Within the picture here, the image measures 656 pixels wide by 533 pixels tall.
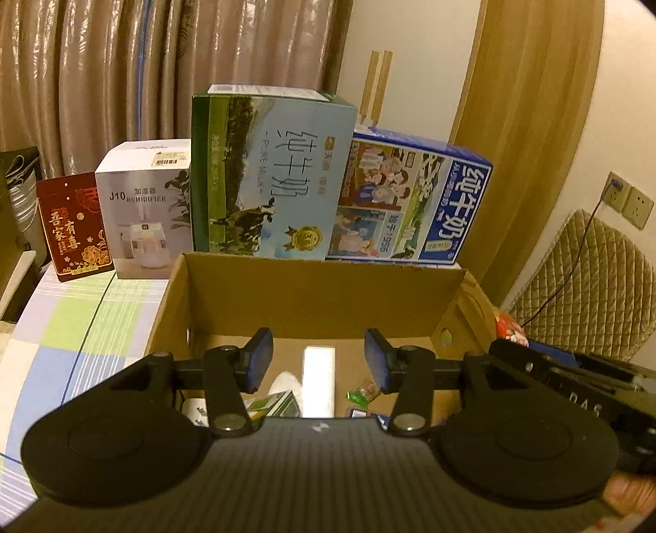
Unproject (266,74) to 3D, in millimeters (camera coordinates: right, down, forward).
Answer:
(-221, -759, 1075)

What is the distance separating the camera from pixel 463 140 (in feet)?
1.764

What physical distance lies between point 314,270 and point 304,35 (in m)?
1.160

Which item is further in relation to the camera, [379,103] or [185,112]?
[185,112]

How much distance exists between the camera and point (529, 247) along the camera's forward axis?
2.716 feet

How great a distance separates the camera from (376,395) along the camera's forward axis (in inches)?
13.03

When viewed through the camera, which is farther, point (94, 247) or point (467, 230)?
point (467, 230)

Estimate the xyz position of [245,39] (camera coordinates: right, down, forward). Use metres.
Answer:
(-0.288, -0.848, 0.927)

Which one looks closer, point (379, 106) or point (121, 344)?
point (121, 344)

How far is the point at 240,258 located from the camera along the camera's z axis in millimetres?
299

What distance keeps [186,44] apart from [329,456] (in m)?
1.329

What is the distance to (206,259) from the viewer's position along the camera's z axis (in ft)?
0.960

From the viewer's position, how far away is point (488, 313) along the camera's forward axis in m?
0.300

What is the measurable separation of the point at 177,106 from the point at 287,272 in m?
1.128

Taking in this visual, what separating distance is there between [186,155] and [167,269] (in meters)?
0.173

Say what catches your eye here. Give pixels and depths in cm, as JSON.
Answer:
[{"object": "white humidifier box", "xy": [144, 209], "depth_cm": 35.1}, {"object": "open cardboard box", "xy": [312, 295], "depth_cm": 34.0}, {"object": "checked cloth", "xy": [82, 328], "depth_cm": 31.7}, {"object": "small red packet", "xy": [76, 228], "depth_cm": 33.9}, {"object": "green-wrapped sweet", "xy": [361, 395], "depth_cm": 32.6}, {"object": "small green-and-white pack", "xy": [283, 404], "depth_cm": 24.0}]

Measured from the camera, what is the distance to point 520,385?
7.0 centimetres

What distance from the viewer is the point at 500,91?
0.484 meters
